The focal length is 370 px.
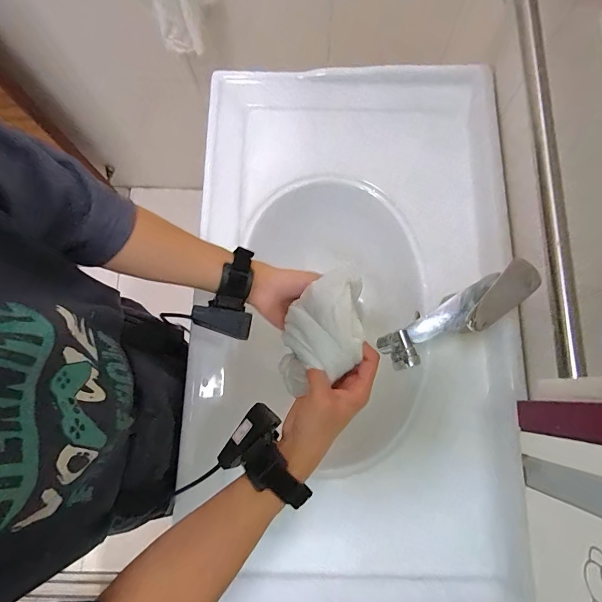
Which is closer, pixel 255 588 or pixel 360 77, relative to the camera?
pixel 255 588

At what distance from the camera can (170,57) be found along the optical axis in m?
0.93

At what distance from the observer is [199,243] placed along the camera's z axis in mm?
413

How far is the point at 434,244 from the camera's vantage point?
58.3 cm

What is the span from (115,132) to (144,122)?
0.310 feet

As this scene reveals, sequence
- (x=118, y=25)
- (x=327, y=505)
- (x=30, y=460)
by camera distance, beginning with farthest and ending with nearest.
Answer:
(x=118, y=25), (x=327, y=505), (x=30, y=460)

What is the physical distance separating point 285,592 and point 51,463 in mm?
363

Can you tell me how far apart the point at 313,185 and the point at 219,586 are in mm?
562

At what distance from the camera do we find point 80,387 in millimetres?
304

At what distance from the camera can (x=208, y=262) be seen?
0.41m

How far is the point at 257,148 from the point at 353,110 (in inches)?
6.93

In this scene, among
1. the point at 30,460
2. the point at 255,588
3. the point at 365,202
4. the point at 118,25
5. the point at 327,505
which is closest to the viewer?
the point at 30,460

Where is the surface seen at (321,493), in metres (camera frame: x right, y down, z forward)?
(0.030, 0.280, 0.519)

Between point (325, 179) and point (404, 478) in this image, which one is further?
point (325, 179)

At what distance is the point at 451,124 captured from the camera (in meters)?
0.60

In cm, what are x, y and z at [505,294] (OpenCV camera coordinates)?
(21.0, -0.7, 36.9)

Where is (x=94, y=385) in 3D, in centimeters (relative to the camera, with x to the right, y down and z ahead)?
(-18.1, 7.5, 32.3)

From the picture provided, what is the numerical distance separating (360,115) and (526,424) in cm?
55.5

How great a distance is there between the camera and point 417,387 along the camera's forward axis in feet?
1.82

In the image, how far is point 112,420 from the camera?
327 mm

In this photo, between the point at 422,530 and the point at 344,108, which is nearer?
the point at 422,530

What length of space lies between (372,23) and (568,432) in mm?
802

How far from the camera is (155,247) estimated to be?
1.284 feet
